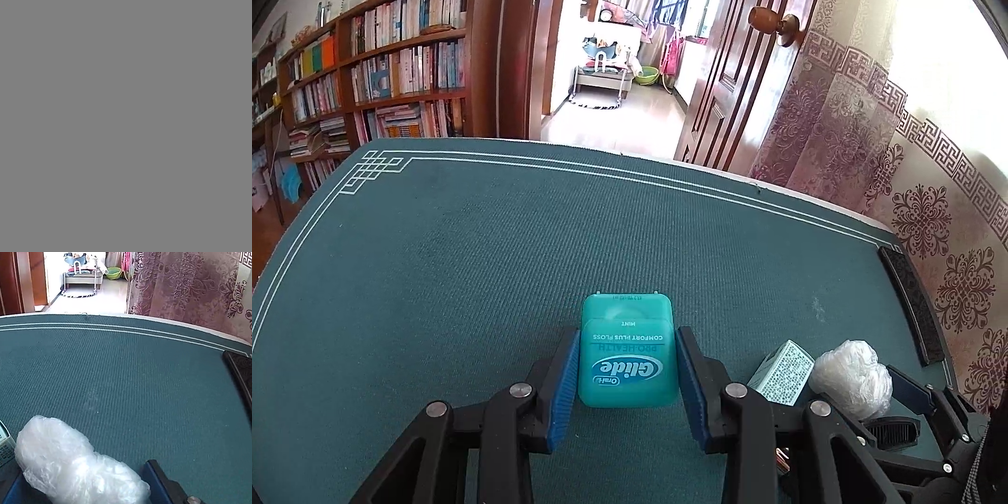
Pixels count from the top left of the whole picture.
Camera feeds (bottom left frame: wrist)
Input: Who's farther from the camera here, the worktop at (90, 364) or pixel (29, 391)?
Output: the worktop at (90, 364)
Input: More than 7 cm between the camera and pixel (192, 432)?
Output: yes
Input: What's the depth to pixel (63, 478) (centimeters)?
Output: 7.4 cm
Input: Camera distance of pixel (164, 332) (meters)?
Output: 0.251 m
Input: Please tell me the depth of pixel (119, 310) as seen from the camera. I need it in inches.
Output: 96.0 in
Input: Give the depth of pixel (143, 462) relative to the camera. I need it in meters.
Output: 0.121 m
